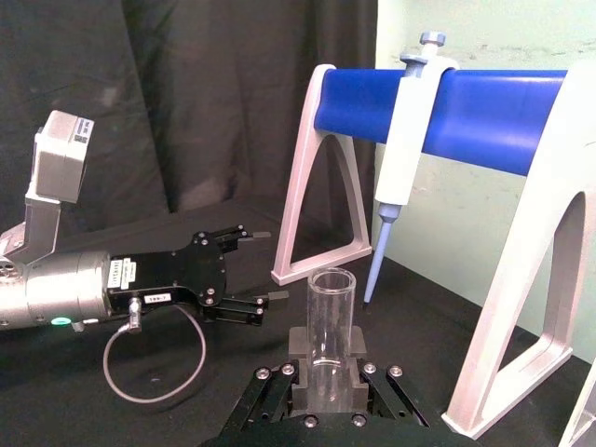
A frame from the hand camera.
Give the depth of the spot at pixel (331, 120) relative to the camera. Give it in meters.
0.416m
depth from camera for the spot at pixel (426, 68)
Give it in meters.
0.282m
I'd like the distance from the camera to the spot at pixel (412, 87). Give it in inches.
11.3in
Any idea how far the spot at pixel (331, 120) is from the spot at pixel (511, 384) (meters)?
0.317m
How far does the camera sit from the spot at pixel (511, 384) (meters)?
0.327m
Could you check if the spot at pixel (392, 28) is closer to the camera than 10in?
nope
